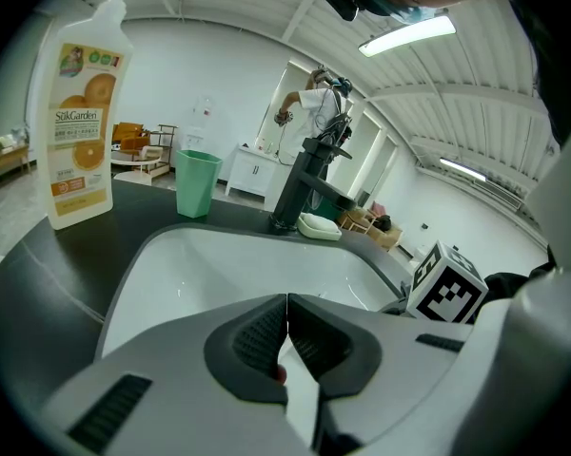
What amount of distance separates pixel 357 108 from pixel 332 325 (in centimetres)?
382.7

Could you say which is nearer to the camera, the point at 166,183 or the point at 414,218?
the point at 166,183

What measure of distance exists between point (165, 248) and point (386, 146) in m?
4.631

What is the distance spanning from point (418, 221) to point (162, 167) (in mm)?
6608

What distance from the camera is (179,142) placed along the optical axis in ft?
6.180

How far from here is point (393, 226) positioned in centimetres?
267.5

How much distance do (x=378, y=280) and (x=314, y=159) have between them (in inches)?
12.65

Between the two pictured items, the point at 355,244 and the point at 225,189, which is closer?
the point at 355,244

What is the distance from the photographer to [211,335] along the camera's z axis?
0.053 m

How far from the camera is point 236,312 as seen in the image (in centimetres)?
7.6

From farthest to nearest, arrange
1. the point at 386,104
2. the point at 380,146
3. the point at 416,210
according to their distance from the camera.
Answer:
the point at 416,210 > the point at 380,146 > the point at 386,104

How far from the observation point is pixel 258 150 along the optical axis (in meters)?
2.173

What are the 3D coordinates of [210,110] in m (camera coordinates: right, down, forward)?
(-1.092, -1.706, 1.597)

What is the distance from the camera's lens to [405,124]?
2475 millimetres

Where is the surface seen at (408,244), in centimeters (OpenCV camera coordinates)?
(408.4, 58.3, 393.0)

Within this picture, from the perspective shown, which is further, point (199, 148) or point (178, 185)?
point (199, 148)

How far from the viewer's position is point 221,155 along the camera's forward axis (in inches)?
88.04

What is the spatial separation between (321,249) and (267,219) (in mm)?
139

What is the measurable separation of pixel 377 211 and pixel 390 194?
0.890 meters

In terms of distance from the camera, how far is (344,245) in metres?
0.368

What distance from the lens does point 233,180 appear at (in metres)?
2.104

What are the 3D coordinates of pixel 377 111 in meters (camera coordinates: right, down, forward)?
(2.149, -2.708, 2.445)

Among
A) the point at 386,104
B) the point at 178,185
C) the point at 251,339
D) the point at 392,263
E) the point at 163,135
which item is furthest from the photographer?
the point at 386,104
